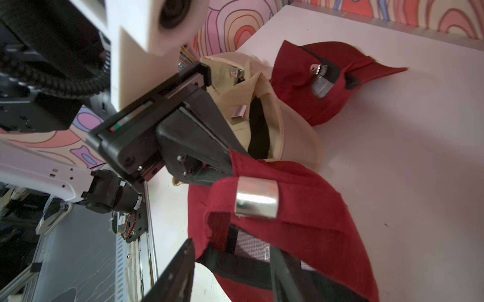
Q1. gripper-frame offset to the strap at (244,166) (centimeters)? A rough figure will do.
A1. 1cm to the right, 4cm up, 2cm forward

